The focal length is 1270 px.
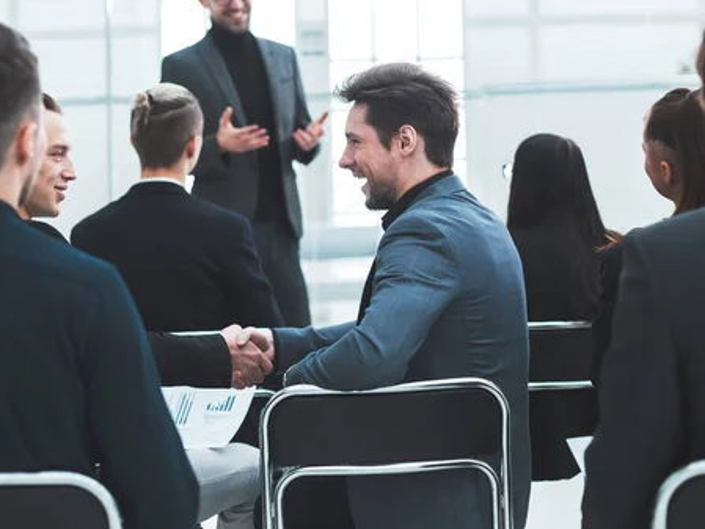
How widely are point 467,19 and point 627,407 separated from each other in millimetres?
4788

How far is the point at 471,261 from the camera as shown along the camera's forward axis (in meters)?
2.30

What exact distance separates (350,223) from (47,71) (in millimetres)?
1595

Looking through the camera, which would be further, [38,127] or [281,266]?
[281,266]

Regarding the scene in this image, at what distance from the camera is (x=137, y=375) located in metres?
1.35

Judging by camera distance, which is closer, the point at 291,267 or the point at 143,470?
the point at 143,470

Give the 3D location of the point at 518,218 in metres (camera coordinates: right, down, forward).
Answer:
(0.43, -0.12, 3.29)

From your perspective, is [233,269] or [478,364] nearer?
[478,364]

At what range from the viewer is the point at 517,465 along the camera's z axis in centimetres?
238

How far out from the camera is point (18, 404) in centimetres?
132

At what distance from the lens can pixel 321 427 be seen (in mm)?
2132

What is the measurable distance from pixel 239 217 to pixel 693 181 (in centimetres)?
104

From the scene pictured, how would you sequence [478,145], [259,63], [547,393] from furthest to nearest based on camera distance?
[478,145] > [259,63] > [547,393]

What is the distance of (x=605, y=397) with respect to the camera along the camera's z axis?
1.35 m

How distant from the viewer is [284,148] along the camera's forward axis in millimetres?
4339

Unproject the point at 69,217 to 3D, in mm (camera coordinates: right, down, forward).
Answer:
(-1332, -222, 5970)

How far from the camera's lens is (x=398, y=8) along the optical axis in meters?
5.90

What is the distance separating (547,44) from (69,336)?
4923 millimetres

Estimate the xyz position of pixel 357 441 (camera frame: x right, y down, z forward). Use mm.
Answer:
(8, 296, 2124)

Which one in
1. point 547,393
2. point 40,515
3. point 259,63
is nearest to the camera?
point 40,515

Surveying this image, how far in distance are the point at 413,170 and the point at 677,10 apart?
149 inches

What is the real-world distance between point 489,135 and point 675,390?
4678 mm

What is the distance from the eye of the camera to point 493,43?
595cm
